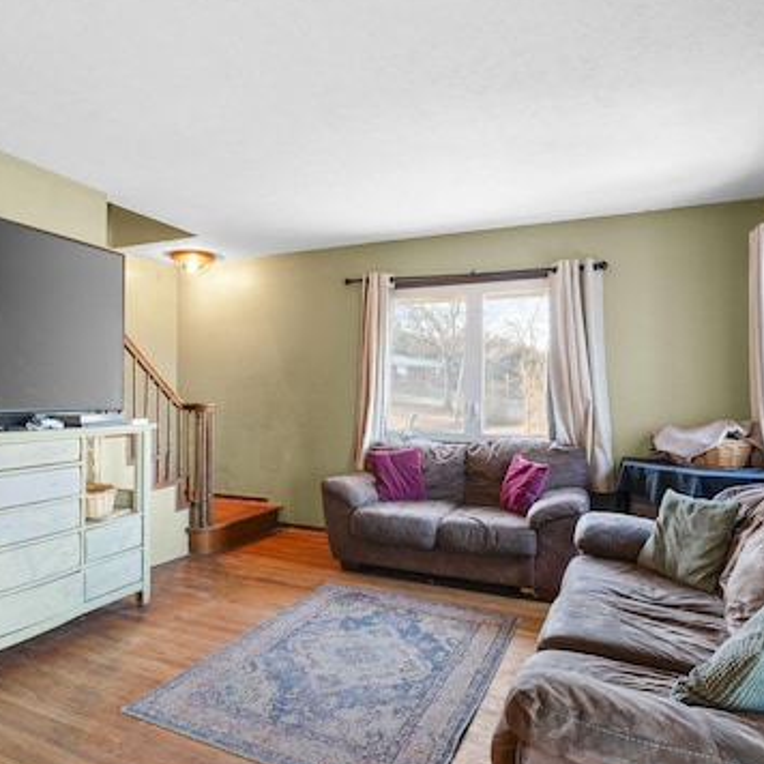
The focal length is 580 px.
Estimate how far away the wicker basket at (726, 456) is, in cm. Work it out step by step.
Edges: (692, 457), (752, 454)
Actual span ≈ 35.6 cm
Apparent span = sqrt((752 - 692)^2 + (457 - 454)^2) = 60 px
Distance = focal length * actual span / apparent span = 580 * 35.6 / 60 = 344.1 cm
